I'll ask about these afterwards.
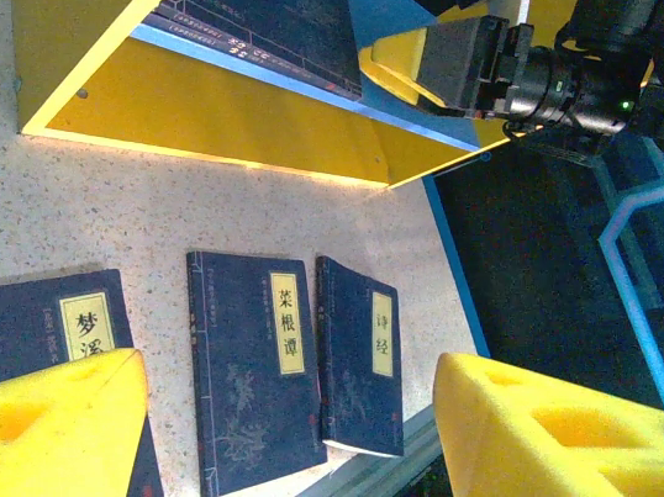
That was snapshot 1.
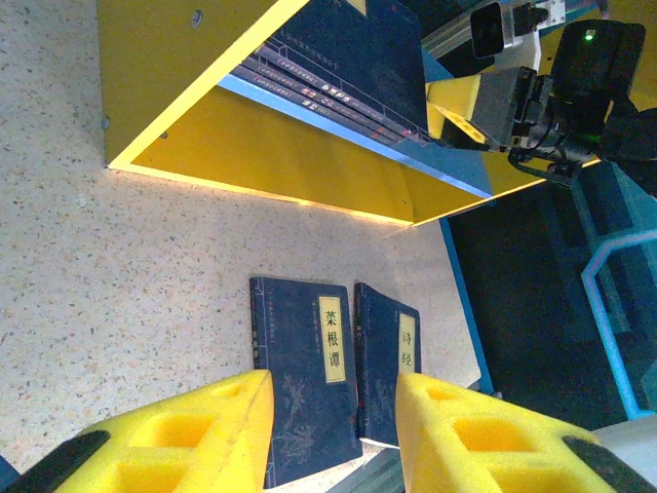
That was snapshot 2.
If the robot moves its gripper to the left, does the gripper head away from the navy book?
no
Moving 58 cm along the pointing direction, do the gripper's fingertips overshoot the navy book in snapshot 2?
yes
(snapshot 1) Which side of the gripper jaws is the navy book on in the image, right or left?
left
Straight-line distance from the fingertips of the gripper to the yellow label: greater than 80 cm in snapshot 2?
no
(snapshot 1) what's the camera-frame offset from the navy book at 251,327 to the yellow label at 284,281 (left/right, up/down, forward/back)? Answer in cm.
3 cm right; 3 cm up; 5 cm forward
